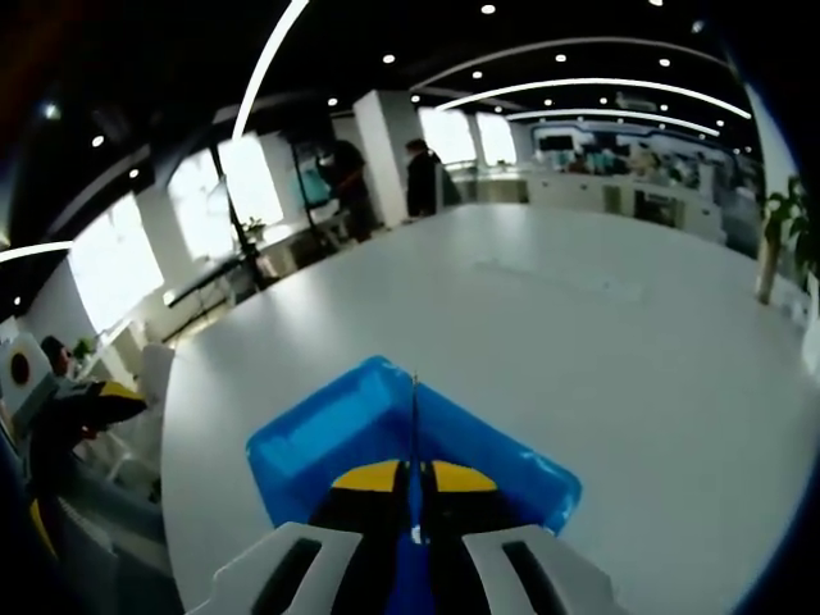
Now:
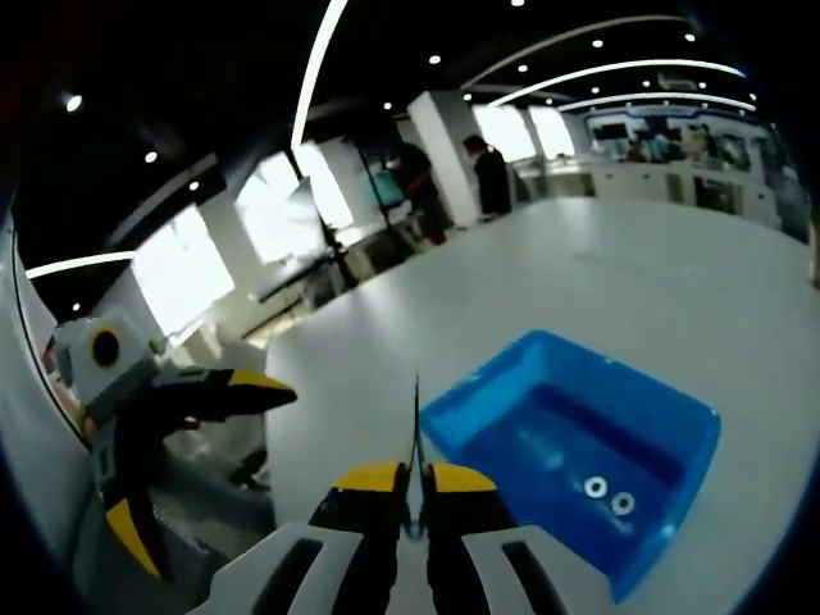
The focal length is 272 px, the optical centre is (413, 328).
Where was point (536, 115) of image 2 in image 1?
[482, 122]
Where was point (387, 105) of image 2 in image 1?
[332, 101]
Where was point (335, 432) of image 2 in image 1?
[211, 444]
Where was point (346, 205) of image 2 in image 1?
[278, 200]
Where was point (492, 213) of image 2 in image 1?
[419, 215]
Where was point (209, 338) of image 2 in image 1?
[138, 337]
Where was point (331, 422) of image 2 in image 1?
[209, 434]
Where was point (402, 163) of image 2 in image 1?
[335, 161]
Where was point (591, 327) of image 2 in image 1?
[466, 346]
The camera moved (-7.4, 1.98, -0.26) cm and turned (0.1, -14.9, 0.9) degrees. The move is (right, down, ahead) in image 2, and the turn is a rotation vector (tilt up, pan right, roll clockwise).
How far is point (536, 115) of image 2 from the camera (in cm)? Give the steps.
In image 1: (482, 122)
Lens distortion: too large to triangulate
Depth by eye ≈ 358.0 cm
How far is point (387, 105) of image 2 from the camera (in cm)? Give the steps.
In image 1: (332, 101)
Lens distortion: too large to triangulate
Depth by eye ≈ 307.9 cm
